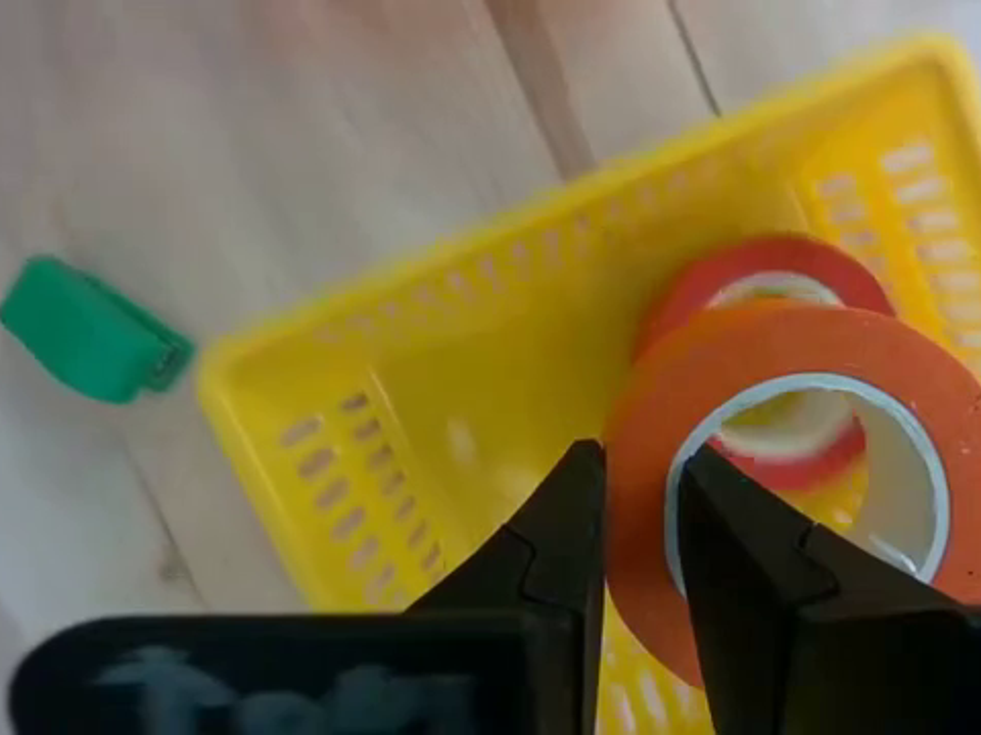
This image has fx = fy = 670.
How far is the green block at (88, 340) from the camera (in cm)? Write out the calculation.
Actual span ≈ 2.3 cm
Opposite edges: (63, 380), (119, 294)
Span in the image = √((119 - 63)² + (380 - 294)²) = 103 px
Depth = focal length × actual span / span in the image = 670 × 2.3 / 103 = 15.0 cm
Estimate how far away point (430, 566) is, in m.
0.17
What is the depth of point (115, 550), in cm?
17.3
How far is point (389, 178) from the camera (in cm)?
17.0
